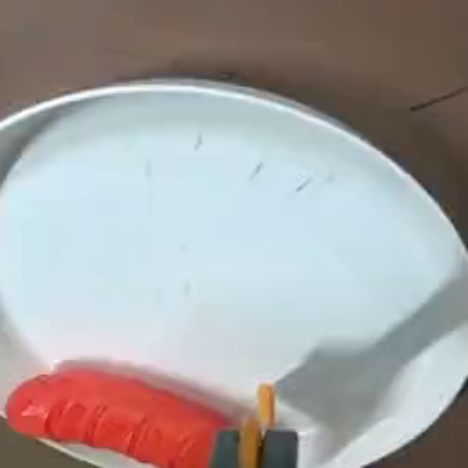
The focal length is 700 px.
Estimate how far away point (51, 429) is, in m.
0.253
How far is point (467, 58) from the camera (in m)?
0.189
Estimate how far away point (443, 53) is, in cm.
18.8
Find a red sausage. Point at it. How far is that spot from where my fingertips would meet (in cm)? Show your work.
Where the fingertips would meet: pixel (259, 463), depth ≈ 15.6 cm
Red sausage: pixel (134, 418), depth ≈ 25.4 cm
Ahead = object depth − fingertip depth = 25.4 − 15.6 = 9.8 cm
Right of the fingertips ≈ -5.1 cm
Down from the fingertips ≈ 1.8 cm
Straight-line distance = √(ahead² + right² + down²) = √(9.8² + (-5.1)² + 1.8²) = 11.2 cm
